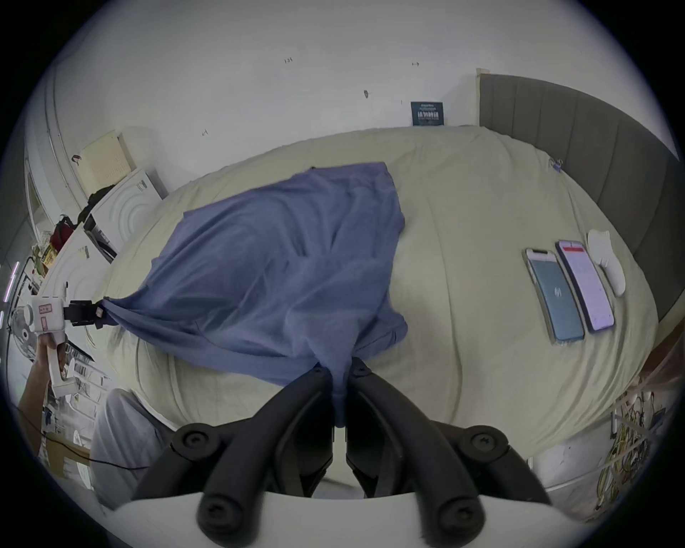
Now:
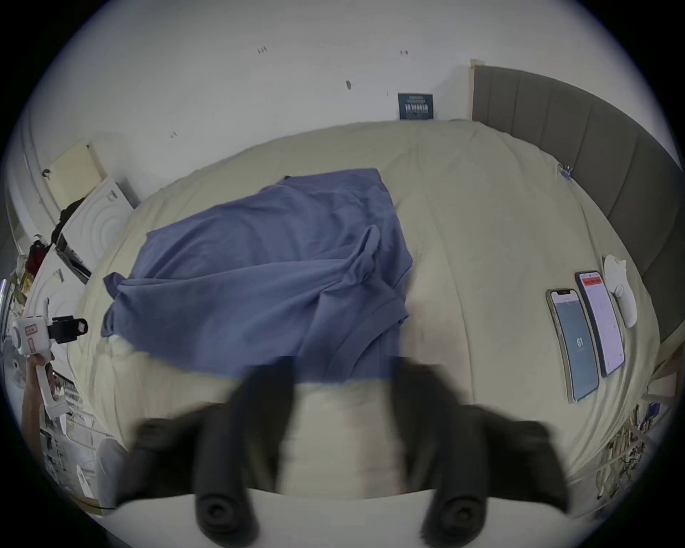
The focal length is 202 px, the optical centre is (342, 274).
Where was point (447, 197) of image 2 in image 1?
[440, 182]
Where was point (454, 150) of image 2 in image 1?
[455, 149]
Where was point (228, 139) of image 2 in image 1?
[255, 139]
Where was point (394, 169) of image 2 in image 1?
[400, 163]
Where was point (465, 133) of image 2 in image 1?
[468, 136]
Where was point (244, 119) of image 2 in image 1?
[270, 121]
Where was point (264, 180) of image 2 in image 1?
[290, 172]
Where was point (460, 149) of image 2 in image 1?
[460, 148]
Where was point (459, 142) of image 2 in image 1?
[461, 143]
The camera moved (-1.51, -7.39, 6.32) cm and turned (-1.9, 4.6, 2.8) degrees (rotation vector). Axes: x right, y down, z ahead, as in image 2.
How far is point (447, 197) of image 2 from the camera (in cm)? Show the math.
In image 1: (440, 182)
Lens distortion: too large to triangulate
Estimated depth ≈ 29.0 cm
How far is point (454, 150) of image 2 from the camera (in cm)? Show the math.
In image 1: (455, 149)
Lens distortion: too large to triangulate
Estimated depth ≈ 39.7 cm
